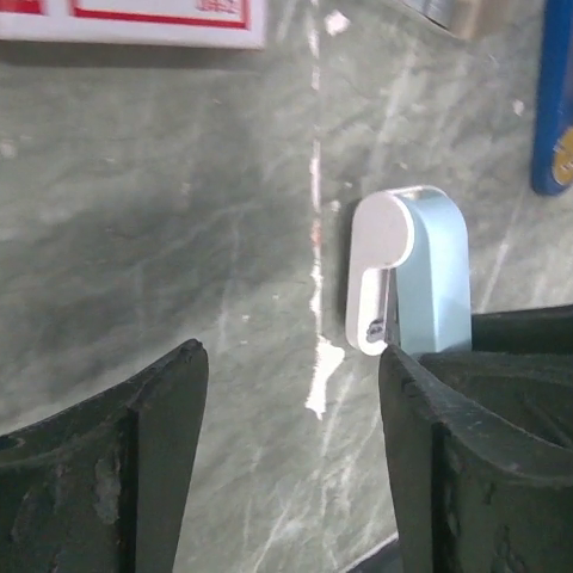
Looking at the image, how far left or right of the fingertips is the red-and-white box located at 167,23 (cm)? Left: 2.9 cm
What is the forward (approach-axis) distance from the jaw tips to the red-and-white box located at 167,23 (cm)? Roughly 4.4 cm
